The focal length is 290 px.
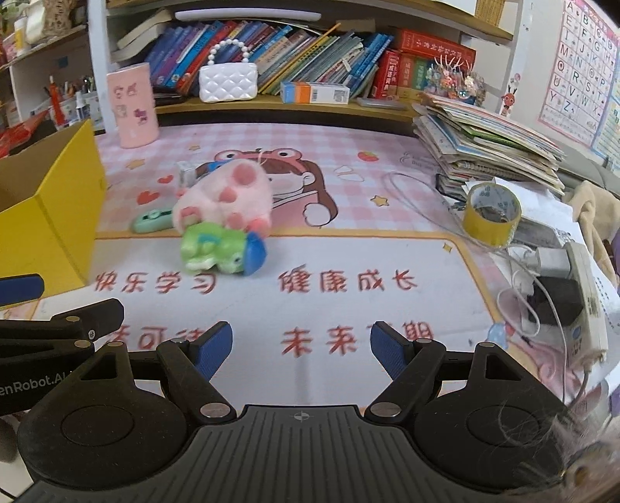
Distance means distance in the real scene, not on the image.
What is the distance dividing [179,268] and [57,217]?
0.456 feet

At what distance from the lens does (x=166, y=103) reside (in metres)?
0.538

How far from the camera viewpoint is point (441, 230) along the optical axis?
0.345 meters

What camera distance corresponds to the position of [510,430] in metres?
0.041

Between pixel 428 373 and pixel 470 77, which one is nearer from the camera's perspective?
pixel 428 373

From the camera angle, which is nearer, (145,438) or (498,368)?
(145,438)

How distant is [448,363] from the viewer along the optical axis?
0.079 m

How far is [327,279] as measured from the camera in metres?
0.276

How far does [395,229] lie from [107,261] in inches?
13.27

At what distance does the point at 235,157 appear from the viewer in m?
0.441

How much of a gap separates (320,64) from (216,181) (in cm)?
47.2

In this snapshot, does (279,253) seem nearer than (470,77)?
Yes

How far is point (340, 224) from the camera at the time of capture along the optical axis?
13.22 inches

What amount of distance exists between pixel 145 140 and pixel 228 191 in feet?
1.149

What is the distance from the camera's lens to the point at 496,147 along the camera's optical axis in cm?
37.4

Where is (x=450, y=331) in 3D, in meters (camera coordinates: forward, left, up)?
(0.239, -0.142, -0.070)

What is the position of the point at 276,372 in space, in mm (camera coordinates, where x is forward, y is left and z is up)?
(208, 18, -88)

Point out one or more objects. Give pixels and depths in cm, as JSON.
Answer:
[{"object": "counter", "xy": [388, 240], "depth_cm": 32.2}]
